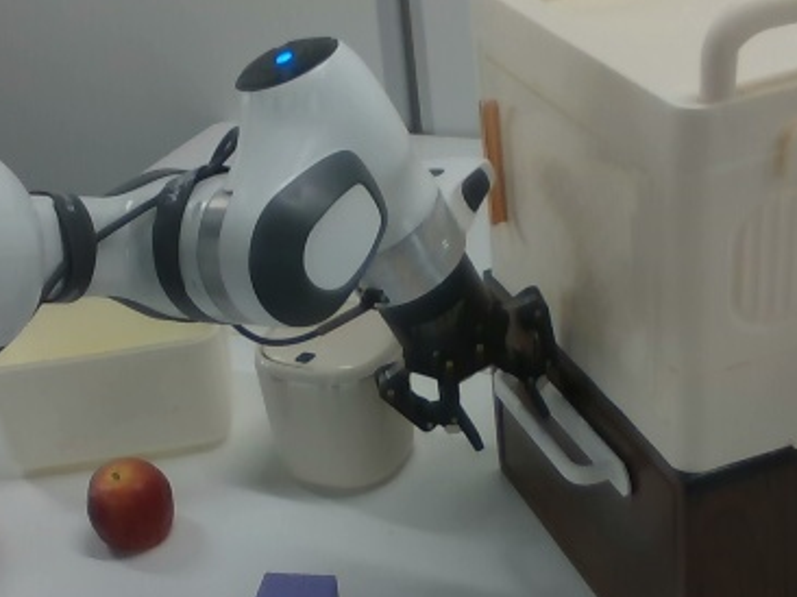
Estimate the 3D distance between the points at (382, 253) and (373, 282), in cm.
2.7
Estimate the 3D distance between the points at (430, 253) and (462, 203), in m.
0.053
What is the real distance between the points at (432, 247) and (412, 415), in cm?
16.3
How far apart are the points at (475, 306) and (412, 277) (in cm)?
6.6
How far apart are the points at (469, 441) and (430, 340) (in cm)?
13.0
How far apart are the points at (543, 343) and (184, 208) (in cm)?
29.9
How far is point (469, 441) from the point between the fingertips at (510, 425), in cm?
3.6
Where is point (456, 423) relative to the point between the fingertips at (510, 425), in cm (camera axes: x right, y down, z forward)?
-4.4, -0.2, -2.9
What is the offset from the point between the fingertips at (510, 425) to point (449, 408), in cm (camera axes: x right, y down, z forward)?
-5.0, -1.3, -3.9
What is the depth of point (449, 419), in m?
0.999
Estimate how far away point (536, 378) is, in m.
0.990
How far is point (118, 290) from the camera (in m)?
0.838
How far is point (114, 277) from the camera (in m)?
0.827
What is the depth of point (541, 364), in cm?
98.2
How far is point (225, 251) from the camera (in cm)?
77.8
